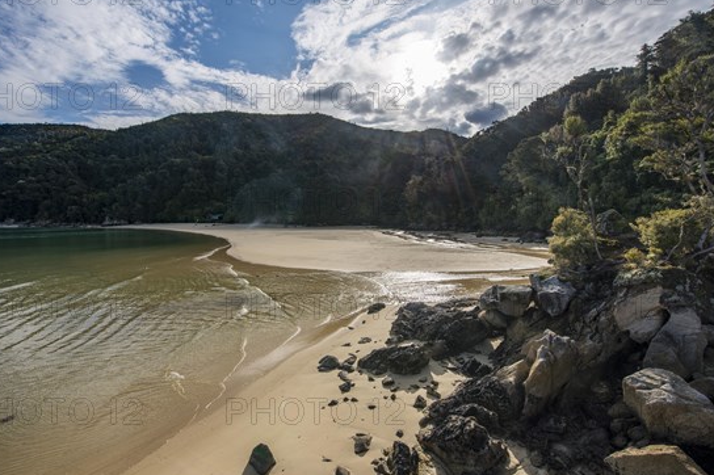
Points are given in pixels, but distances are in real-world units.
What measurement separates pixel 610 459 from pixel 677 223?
860 cm

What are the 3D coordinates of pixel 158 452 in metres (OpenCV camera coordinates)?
(-3.52, 3.80, 6.38)

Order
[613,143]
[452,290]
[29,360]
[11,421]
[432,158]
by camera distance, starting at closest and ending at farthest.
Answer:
[11,421] → [29,360] → [452,290] → [613,143] → [432,158]

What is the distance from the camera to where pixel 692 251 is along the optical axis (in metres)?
9.27

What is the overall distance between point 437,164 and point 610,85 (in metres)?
23.4

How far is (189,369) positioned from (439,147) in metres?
75.2

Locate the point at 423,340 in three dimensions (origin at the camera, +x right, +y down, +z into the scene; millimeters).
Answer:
(1771, 2769, 9733)

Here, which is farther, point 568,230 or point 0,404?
point 568,230

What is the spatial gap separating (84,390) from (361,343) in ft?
22.9

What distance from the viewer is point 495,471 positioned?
16.1 feet

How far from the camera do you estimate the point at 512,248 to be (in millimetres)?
31595

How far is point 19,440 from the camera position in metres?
6.93

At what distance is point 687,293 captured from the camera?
6871mm

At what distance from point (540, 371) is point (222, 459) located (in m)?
5.39

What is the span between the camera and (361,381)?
813 centimetres

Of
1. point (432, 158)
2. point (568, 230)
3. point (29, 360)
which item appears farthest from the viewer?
point (432, 158)

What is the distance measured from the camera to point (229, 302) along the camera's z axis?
15.9 m

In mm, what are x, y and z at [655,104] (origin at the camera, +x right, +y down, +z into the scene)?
(8452, -3772, 10328)

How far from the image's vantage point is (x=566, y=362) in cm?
610

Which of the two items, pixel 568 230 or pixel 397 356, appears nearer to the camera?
pixel 397 356

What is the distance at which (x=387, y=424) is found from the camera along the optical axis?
6.35 m

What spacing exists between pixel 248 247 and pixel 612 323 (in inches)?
1385
